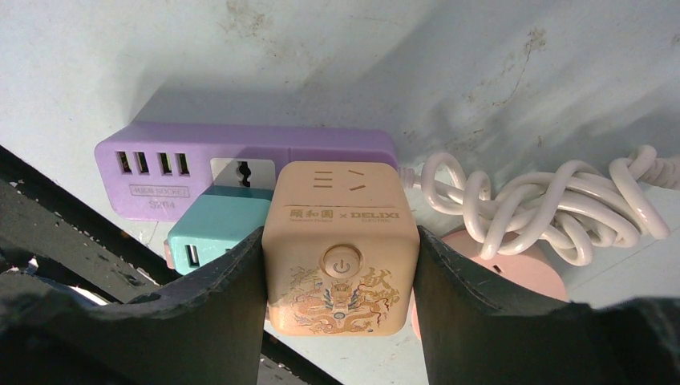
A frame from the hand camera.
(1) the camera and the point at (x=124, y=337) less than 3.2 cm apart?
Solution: Nope.
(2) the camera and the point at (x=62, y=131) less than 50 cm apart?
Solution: Yep.
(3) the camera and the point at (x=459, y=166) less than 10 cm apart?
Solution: Nope.
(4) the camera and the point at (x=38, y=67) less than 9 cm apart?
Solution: Nope.
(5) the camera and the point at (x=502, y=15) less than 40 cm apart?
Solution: Yep.
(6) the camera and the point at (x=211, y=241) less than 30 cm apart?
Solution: Yep.
